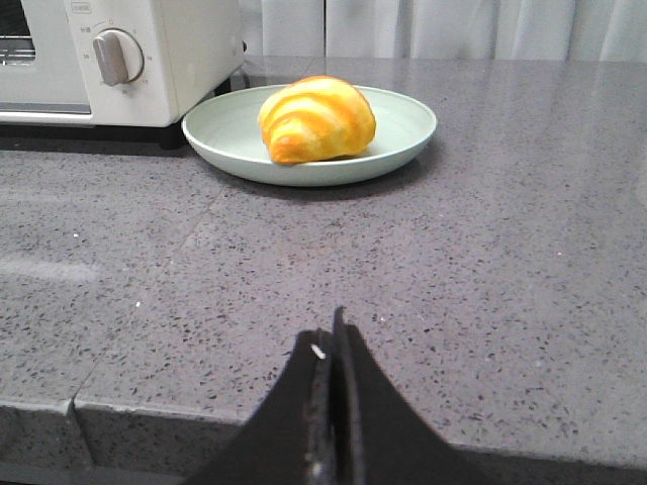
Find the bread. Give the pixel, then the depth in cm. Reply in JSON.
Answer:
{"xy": [315, 120], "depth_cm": 31.1}

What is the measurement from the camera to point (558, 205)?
319 mm

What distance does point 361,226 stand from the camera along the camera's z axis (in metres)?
0.30

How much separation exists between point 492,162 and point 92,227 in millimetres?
285

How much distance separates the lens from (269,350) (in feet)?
0.69

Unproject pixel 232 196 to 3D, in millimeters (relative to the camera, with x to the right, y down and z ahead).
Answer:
(-59, -23, 334)

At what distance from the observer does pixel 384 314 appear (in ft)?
0.75

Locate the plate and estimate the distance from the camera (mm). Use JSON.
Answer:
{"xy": [404, 125], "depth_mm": 415}

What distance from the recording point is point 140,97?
36.4cm

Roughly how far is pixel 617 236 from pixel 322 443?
265mm

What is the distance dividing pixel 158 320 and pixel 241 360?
4.8 cm

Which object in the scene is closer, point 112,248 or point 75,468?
point 75,468

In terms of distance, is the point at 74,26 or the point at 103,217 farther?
the point at 74,26

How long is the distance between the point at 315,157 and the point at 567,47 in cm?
53.4

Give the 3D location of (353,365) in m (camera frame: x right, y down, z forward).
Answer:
(0.006, 0.025, 0.093)

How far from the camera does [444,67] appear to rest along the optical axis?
0.65 metres

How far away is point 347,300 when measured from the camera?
23.8cm

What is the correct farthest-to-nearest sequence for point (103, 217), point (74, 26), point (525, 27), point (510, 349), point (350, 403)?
point (525, 27) > point (74, 26) > point (103, 217) > point (510, 349) > point (350, 403)

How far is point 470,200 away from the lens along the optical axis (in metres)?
0.33
